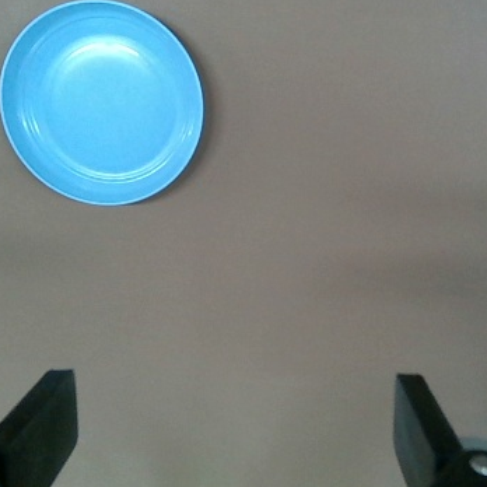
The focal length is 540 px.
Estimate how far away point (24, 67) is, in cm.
52.2
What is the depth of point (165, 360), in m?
0.611
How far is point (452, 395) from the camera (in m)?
0.620
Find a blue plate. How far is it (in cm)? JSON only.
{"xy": [100, 88], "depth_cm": 53.5}
